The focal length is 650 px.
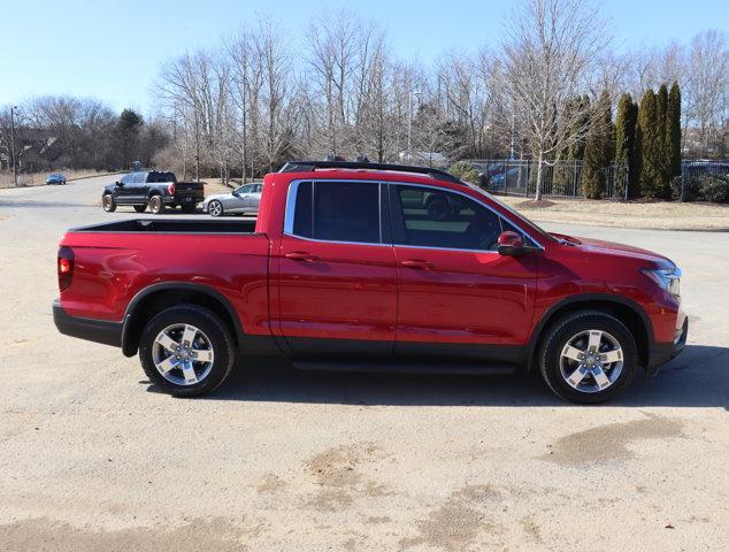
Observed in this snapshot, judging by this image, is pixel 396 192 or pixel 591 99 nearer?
pixel 396 192

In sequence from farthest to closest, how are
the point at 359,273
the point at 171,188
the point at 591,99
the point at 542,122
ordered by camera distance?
the point at 591,99 > the point at 542,122 > the point at 171,188 > the point at 359,273

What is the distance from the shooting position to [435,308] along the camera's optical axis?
4.89 m

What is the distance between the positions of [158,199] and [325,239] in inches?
900

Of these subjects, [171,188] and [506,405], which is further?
[171,188]

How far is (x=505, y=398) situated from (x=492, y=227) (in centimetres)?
140

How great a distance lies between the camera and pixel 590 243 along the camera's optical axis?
18.1 ft

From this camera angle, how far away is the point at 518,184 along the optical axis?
3822cm

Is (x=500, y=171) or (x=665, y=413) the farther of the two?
(x=500, y=171)

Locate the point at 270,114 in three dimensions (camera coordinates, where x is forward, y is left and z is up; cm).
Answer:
(3953, 571, 985)

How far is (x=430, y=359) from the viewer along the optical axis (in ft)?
16.6

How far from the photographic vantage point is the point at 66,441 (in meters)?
4.37

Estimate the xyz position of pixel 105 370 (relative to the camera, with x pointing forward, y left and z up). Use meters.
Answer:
(5.82, 2.33, -0.85)

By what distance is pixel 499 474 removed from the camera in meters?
3.96

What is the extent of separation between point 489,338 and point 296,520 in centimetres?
217

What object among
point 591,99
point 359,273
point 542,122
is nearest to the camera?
point 359,273

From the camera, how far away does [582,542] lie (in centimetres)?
322

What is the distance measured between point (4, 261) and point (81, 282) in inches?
338

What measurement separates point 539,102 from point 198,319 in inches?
1123

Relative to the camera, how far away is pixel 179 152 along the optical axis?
5738cm

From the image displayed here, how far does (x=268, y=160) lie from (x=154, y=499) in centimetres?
3798

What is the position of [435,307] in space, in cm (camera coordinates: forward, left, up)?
(489, -53, -24)

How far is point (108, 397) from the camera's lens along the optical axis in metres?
5.18
